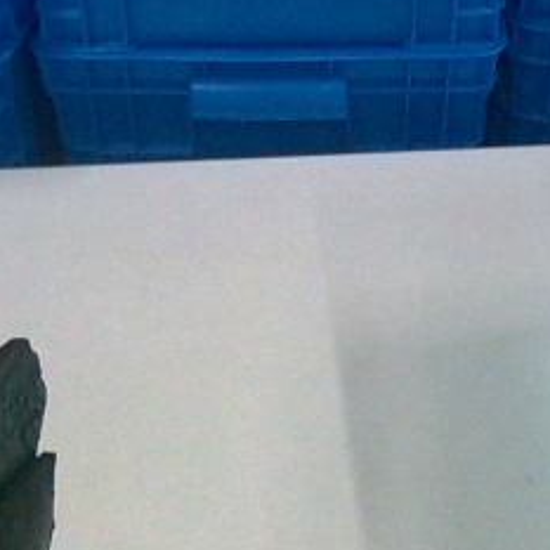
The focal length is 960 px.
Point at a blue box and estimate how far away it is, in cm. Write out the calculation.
Pixel: (128, 102)
Opposite edges: (56, 105), (488, 98)
Size in the image = √((488 - 56)² + (105 - 98)²) = 432 px
Physical size ≈ 29.2 cm
Depth = focal length × physical size / size in the image = 960 × 29.2 / 432 = 64.9 cm
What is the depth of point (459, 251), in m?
0.523
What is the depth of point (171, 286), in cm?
50.2
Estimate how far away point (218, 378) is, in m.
0.443
